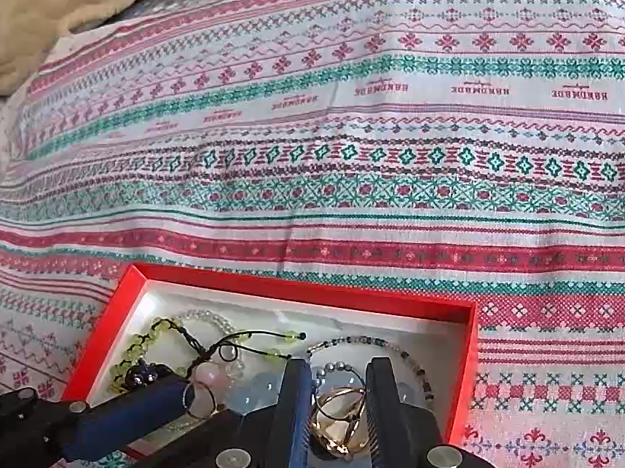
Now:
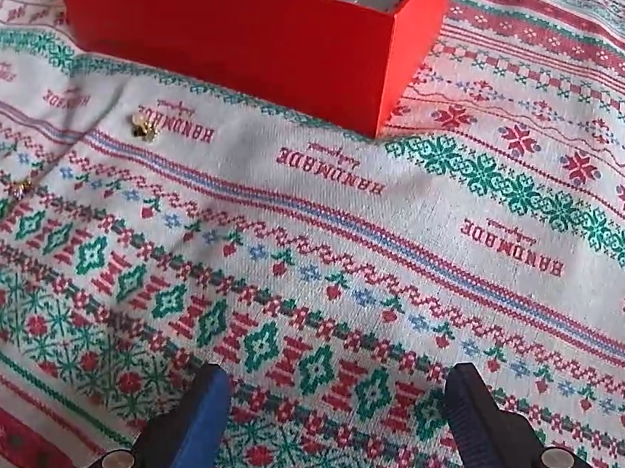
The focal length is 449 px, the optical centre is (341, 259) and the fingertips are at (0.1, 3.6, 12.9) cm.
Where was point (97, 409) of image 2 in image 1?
out of view
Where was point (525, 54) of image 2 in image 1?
[576, 351]
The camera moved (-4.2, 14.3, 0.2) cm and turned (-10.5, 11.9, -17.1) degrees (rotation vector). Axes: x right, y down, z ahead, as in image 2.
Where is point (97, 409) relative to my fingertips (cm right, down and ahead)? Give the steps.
Match in image 1: out of view, so can't triangulate
Depth ≈ 11.2 cm
Right of the camera ≈ -7.1 cm
Down from the camera ≈ 4.4 cm
From the fingertips = (right, down, depth) - fingertips = (-7.1, 4.4, 11.2) - (0.1, 3.6, 12.9) = (-7.2, 0.8, -1.7) cm
Between the fingers? no
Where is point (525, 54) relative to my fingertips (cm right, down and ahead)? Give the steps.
Match in image 1: (576, 351)
Lens distortion: too large to triangulate
Depth ≈ 20.9 cm
Right of the camera ≈ 9.9 cm
Down from the camera ≈ -11.1 cm
From the fingertips = (right, down, depth) - fingertips = (9.9, -11.1, 20.9) - (0.1, 3.6, 12.9) = (9.8, -14.7, 8.0) cm
Between the fingers? no
